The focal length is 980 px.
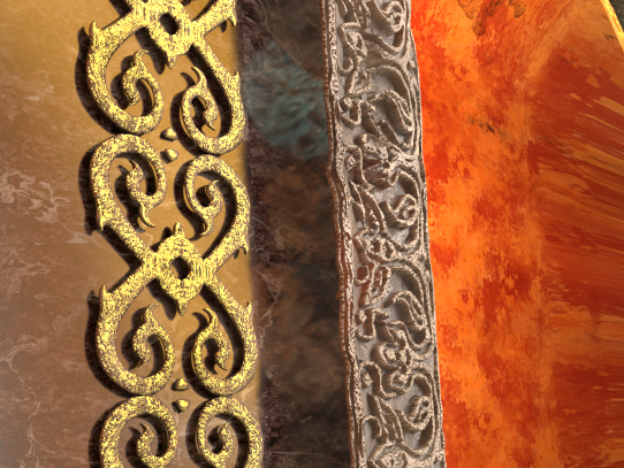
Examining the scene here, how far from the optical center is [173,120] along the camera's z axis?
146cm

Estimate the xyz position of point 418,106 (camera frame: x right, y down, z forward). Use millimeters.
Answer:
(175, -215, 1699)

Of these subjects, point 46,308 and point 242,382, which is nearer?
point 46,308

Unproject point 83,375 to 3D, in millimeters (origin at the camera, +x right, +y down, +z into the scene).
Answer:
(-267, 175, 1274)

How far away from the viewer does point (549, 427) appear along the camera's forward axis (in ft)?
25.0

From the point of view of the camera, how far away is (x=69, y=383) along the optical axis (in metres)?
1.26

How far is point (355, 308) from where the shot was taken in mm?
1485

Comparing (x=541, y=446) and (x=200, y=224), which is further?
(x=541, y=446)

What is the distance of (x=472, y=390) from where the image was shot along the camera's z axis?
23.0ft

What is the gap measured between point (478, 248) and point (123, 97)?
622 cm

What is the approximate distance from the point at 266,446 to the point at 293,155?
0.46 metres

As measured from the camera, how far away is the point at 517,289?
25.3ft

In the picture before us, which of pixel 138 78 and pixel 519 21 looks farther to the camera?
pixel 519 21

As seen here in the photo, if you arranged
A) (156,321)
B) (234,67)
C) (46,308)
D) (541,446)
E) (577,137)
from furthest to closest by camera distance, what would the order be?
1. (577,137)
2. (541,446)
3. (234,67)
4. (156,321)
5. (46,308)

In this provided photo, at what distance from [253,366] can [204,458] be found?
0.15m

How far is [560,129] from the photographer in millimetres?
8693

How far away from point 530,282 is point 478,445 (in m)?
1.58

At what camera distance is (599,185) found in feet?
29.7

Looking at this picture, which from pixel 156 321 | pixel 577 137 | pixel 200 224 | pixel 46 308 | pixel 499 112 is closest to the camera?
pixel 46 308

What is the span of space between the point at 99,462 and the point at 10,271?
0.81 ft

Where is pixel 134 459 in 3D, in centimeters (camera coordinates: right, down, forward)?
(-21, 28, 129)

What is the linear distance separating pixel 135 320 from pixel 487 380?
20.0 feet

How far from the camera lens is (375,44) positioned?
166 centimetres
